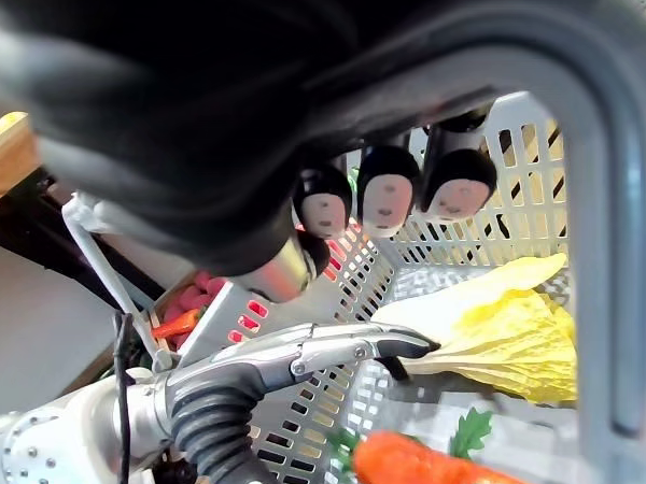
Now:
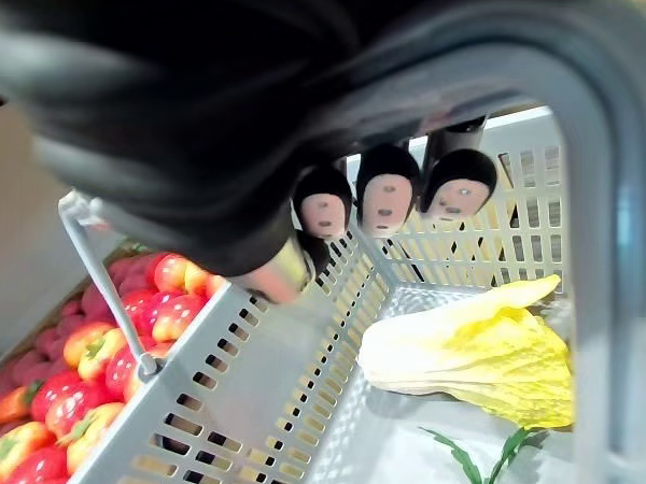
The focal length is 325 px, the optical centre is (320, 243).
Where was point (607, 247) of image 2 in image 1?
on the gripper
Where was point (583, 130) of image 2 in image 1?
on the gripper
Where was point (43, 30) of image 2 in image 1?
on the gripper
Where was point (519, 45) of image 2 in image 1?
on the gripper
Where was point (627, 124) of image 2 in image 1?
on the gripper
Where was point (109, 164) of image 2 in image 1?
on the gripper
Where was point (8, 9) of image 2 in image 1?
on the gripper
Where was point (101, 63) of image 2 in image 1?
on the gripper
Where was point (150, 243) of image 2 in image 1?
on the gripper
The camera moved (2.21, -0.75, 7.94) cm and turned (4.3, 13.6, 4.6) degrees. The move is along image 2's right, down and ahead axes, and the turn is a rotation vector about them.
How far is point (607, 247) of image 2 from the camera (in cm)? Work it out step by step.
In image 1: it moves with the camera, so can't triangulate
Depth ~ 4.9 cm
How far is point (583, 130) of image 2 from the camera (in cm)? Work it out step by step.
In image 1: it moves with the camera, so can't triangulate
Depth ~ 4.8 cm
